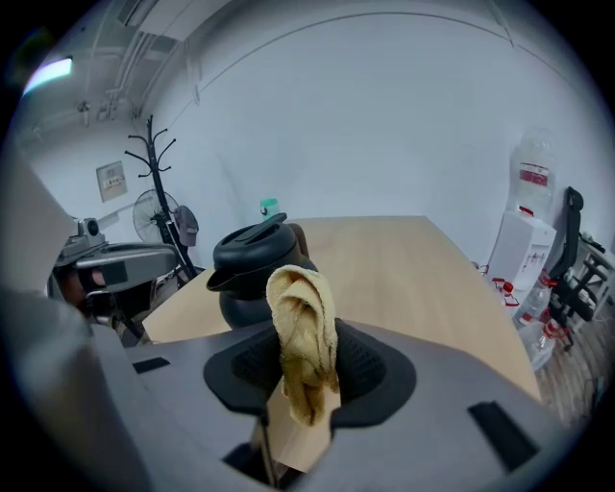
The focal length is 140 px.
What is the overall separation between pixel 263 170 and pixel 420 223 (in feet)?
3.573

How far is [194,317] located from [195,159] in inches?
66.07

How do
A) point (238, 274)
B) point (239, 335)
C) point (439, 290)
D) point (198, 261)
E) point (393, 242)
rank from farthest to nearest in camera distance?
point (198, 261) → point (393, 242) → point (439, 290) → point (238, 274) → point (239, 335)

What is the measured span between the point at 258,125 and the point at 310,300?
4.137 feet

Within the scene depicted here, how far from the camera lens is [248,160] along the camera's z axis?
1014 mm

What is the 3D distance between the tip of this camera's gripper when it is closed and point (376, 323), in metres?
0.221

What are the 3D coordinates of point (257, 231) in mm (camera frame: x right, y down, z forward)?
(-57, -17, 156)

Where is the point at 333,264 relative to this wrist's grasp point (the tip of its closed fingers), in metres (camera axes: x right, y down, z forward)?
(0.087, 0.006, 0.361)

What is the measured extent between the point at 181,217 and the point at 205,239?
95.9 cm

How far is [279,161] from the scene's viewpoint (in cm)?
93.9

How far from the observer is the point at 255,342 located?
0.068 m

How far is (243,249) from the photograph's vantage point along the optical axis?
0.123m

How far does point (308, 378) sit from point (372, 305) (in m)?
0.255

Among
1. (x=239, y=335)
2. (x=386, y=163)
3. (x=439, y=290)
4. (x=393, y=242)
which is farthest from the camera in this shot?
(x=386, y=163)

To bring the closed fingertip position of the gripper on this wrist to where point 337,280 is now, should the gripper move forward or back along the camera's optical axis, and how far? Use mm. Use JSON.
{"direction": "forward", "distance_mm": 288}

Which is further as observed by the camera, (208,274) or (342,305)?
(208,274)

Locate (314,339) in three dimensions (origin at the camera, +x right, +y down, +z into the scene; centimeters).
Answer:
(0.3, 5.8, 8.2)

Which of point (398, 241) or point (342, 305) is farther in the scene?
point (398, 241)

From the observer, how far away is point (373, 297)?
313 millimetres

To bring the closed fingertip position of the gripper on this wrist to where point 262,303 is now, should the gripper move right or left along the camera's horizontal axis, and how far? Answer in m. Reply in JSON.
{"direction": "left", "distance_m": 0.038}

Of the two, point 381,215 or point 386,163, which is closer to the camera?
point 386,163

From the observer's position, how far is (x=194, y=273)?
3.276ft

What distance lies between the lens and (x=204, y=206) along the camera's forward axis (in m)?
1.423

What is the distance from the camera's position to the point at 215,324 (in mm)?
305

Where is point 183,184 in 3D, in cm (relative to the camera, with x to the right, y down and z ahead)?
(-158.1, -78.6, 141.9)

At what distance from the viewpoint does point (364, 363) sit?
0.062 m

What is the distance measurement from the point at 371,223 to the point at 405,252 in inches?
13.51
